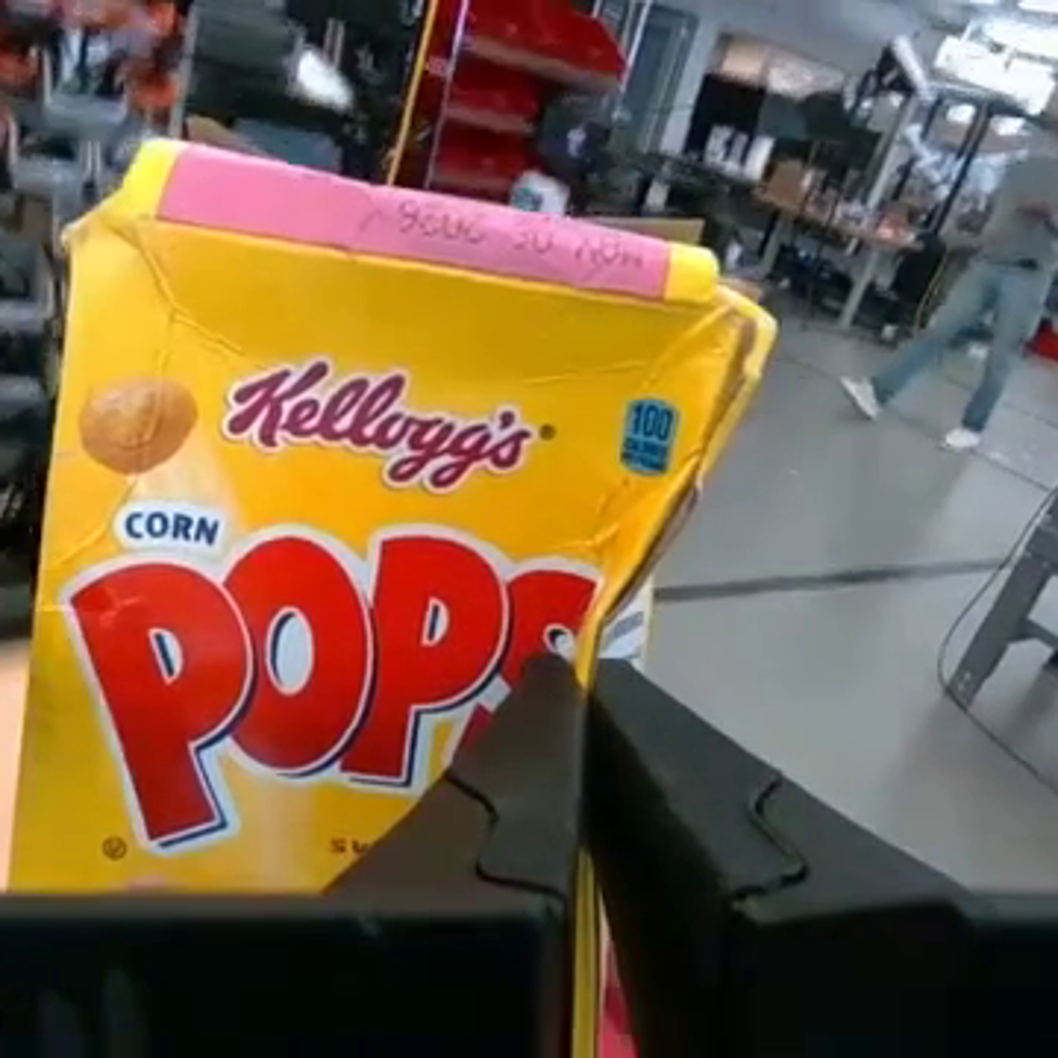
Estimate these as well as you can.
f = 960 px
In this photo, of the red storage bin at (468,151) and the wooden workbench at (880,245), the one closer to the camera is the red storage bin.
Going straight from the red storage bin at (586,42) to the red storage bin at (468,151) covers 89.3 centimeters.
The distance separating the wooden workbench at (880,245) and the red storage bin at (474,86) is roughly 270.5 centimeters.
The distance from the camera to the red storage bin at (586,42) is 459.0 centimeters.
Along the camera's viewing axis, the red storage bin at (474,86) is 444.4 centimeters out.
